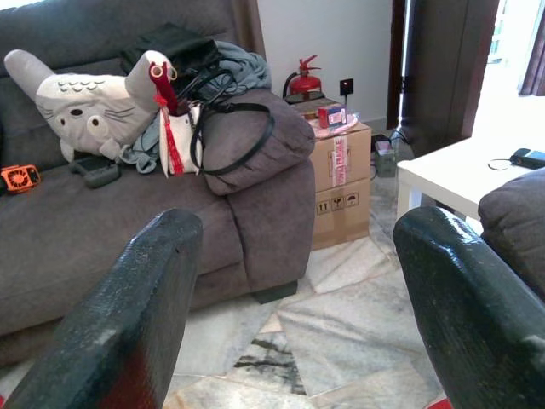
Q1. For this image, is the camera closer to the surface at (432, 210) or not, when compared with the surface at (355, 342)?
Options: Yes | No
A1. Yes

Q2. how far the surface at (160, 174) from the surface at (432, 210)
Options: 21.2 inches | 58.5 inches | 35.2 inches
A2. 35.2 inches

Q3. camera to the surface at (223, 310) distance pls
Options: 13.6 inches | 41.8 inches | 23.9 inches | 73.2 inches
A3. 41.8 inches

Q4. Which is at less depth: the surface at (513, 212) or the surface at (160, 174)?
Options: the surface at (513, 212) | the surface at (160, 174)
A4. the surface at (513, 212)

Q5. Given the surface at (77, 271) and the surface at (21, 88), return the one farther from the camera.
Options: the surface at (77, 271) | the surface at (21, 88)
A5. the surface at (21, 88)

Q6. Can you measure the surface at (77, 271) to the surface at (21, 88)?
Options: 24.6 inches | 54.1 inches | 118.9 inches
A6. 24.6 inches

Q7. How far is the surface at (513, 212) to the surface at (355, 342)?
Options: 51.2 inches | 23.4 inches
A7. 23.4 inches

